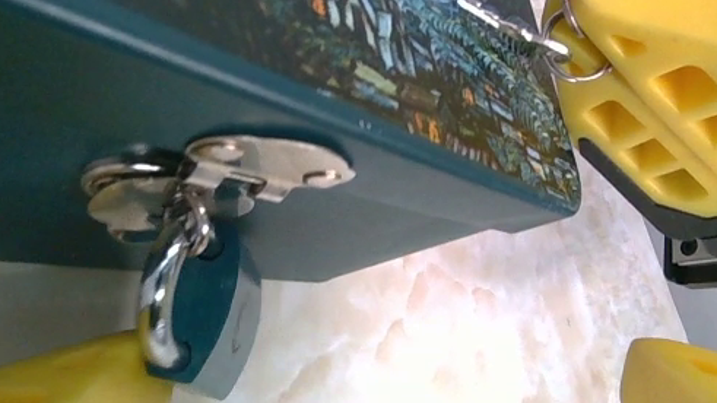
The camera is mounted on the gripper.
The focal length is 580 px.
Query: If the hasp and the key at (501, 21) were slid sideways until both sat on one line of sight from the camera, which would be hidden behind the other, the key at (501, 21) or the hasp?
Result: The key
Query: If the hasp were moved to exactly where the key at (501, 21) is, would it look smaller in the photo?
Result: Yes
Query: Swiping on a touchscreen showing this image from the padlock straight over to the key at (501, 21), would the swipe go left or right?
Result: Right
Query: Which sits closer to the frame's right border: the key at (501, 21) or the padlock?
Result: The key
